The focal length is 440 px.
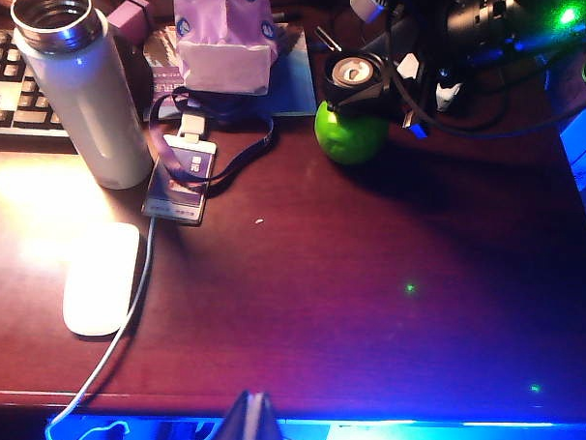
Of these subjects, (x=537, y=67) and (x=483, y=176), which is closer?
(x=483, y=176)

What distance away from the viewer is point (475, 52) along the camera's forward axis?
0.35m

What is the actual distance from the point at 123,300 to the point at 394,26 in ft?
1.18

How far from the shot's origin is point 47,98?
0.36 m

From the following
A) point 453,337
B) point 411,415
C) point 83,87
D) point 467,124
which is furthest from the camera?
point 467,124

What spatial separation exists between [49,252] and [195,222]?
5.59 inches

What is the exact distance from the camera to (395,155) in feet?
1.74

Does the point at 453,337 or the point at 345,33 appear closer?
the point at 453,337

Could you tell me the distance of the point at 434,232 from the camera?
0.48 m

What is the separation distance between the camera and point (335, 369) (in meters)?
0.41

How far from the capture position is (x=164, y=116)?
1.691 feet

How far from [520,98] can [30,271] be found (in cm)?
61.9

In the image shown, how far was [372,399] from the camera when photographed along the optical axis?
397mm

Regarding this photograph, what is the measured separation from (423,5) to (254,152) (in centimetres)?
23.1

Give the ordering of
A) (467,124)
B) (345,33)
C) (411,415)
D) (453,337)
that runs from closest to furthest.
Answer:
(411,415)
(453,337)
(467,124)
(345,33)

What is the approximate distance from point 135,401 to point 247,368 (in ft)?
0.32

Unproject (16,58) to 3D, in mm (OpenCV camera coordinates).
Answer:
(-309, -181, 497)

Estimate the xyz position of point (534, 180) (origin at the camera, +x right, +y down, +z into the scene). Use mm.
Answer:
(290, -48, 529)

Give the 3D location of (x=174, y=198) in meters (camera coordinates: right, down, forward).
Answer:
(-0.126, -0.023, 0.468)

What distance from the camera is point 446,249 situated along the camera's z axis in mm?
475

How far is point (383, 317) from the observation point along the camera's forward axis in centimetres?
43.3

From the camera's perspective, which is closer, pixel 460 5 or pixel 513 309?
pixel 460 5

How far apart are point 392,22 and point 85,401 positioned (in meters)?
0.43
